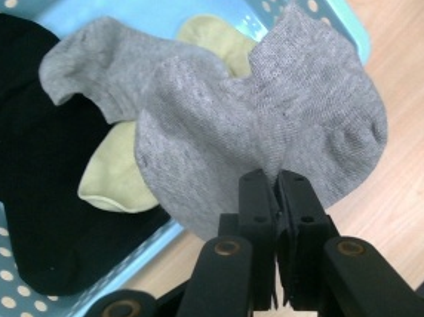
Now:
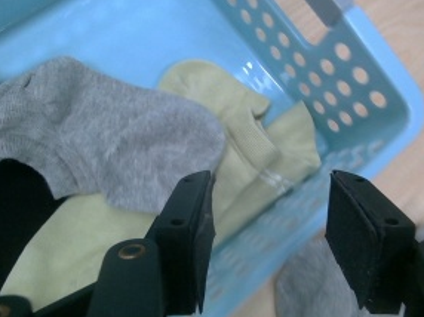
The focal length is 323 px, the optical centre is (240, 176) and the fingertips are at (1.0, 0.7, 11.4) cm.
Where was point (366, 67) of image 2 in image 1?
[329, 17]
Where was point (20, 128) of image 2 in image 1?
[83, 71]
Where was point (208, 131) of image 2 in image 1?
[216, 70]
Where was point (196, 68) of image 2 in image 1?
[205, 22]
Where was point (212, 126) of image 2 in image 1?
[219, 67]
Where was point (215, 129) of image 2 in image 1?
[221, 69]
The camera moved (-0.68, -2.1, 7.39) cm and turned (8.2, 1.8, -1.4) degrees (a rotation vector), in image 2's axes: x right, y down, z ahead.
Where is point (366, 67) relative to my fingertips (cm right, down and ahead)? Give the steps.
Match in image 1: (329, 17)
Lens distortion: small
Without the rotation = (329, 17) rotated by (-8.2, -1.8, 1.4) degrees = (317, 74)
Parallax in x = 317 - 366 = -49 px
Pixels from centre = 317 - 240 = 77 px
Depth = (focal length × move right - pixels from centre × move ahead) / parallax = (323 × (-0.68) - 77 × 7.39) / (-49) = (-219.64 - 569.03) / (-49) = -788.67 / (-49) = 16.1 cm
Right of the camera = (x - centre x) × depth / focal length = (366 - 240) × 16.1 / 323 = 6.3 cm
Down from the camera = (y - centre y) × depth / focal length = (67 - 176) × 16.1 / 323 = -5.4 cm
Offset = (right, down, depth) - fingertips = (6.3, -5.4, 16.1) - (1.0, 0.7, 11.4) = (5.3, -6.1, 4.7) cm
Between the fingers? no
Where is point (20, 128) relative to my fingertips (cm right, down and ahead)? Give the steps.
Match in image 1: (83, 71)
Lens distortion: small
Without the rotation = (83, 71) rotated by (-8.2, -1.8, 1.4) degrees = (78, 115)
Parallax in x = 78 - 20 = 58 px
Pixels from centre = 78 - 240 = -162 px
Depth = (focal length × move right - pixels from centre × move ahead) / parallax = (323 × (-0.68) - (-162) × 7.39) / 58 = (-219.64 - (-1197.18)) / 58 = 977.54 / 58 = 16.9 cm
Right of the camera ≈ -11.7 cm
Down from the camera ≈ -2.6 cm
Offset = (right, down, depth) - fingertips = (-11.7, -2.6, 16.9) - (1.0, 0.7, 11.4) = (-12.7, -3.3, 5.5) cm
Between the fingers? no
